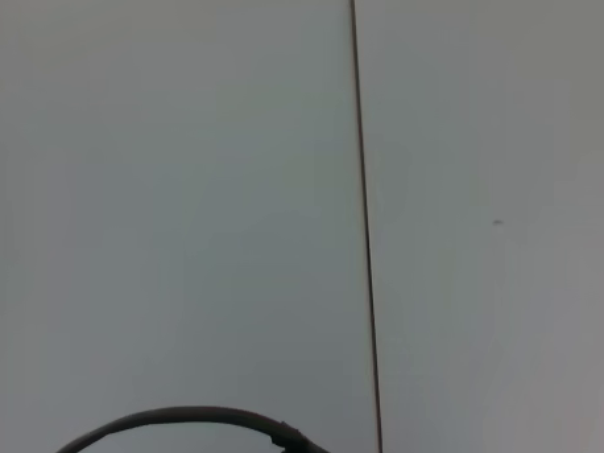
Depth reading at the pale wall @ [143, 147]? A rough figure will do. Say it as you would aloud.
Answer: Four hundred seventy-eight millimetres.
Distance between pixel [231, 288] and pixel [107, 303] please
A rough figure will do. Say it as you would aloud.
Answer: Seventy-nine millimetres.
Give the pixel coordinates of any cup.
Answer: No cup visible.
